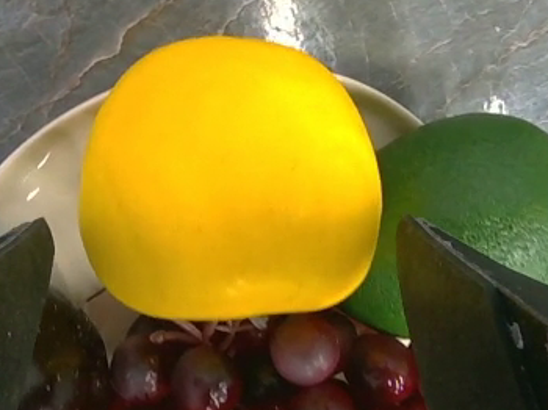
> Answer with one object name: which is farther from the gripper's fingertips, the yellow fruit at x=232, y=182 or the dark round fruit at x=306, y=354?
the dark round fruit
> Direction in the image for moving the green avocado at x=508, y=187 to the dark round fruit at x=306, y=354? Answer up or down.
down
> In this photo, with respect to the green avocado, does the yellow fruit at x=232, y=182 appear left or right?
left
